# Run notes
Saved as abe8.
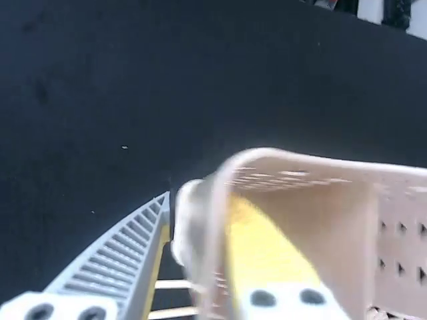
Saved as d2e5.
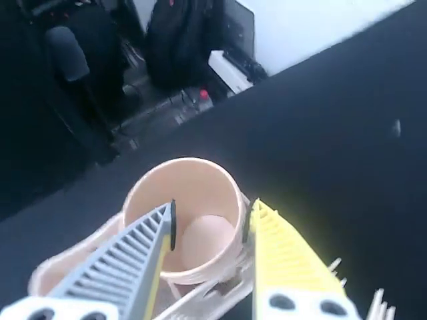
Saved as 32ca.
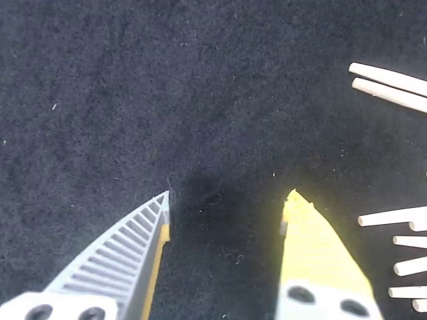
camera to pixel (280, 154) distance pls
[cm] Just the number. 13
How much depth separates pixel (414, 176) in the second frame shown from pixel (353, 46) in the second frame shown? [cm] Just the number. 13
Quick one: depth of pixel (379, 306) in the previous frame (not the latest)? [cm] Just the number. 30
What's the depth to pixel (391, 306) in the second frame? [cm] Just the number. 30
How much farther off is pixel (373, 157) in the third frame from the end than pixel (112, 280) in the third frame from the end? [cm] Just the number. 21
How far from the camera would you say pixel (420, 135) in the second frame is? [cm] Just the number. 39
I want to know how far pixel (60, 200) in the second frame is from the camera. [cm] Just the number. 44
